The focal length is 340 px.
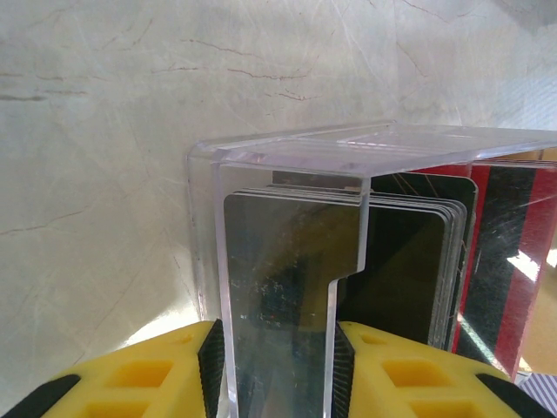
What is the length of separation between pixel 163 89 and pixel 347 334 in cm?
7.4

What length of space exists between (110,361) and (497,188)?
10.5cm

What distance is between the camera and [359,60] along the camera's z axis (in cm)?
12.4

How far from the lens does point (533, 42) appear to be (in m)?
0.222

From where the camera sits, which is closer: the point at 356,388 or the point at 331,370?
the point at 356,388

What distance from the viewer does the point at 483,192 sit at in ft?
0.314

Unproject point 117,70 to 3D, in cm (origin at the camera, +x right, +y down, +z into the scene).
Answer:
(-3.5, -3.1, 7.7)

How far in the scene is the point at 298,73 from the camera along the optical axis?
109 millimetres

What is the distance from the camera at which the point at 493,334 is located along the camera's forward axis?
107 mm

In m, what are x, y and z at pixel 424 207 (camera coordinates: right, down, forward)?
(0.033, -0.001, 0.076)

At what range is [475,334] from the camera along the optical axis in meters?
0.109

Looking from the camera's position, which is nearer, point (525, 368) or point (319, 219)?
point (319, 219)

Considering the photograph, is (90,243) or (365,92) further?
(365,92)

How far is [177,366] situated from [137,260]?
3.5cm

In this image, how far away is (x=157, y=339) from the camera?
0.077 metres

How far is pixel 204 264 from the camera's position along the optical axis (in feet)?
0.341

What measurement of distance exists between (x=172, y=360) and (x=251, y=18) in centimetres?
8.8

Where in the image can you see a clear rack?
(287, 157)
